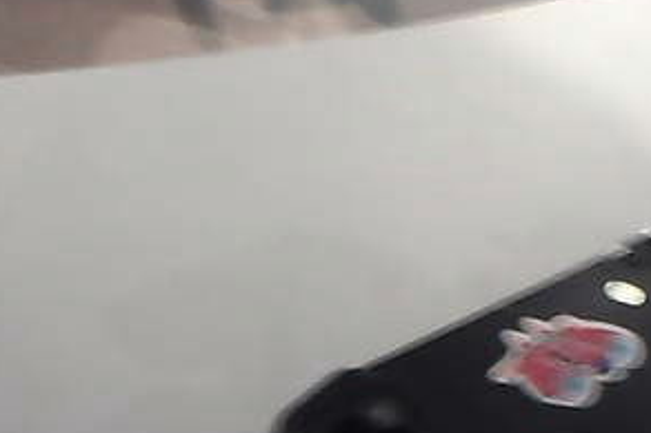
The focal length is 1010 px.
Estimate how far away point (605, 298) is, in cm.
35.0
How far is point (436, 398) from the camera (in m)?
0.30
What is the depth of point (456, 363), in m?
0.31
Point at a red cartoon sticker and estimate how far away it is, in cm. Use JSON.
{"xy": [558, 358], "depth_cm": 32.3}
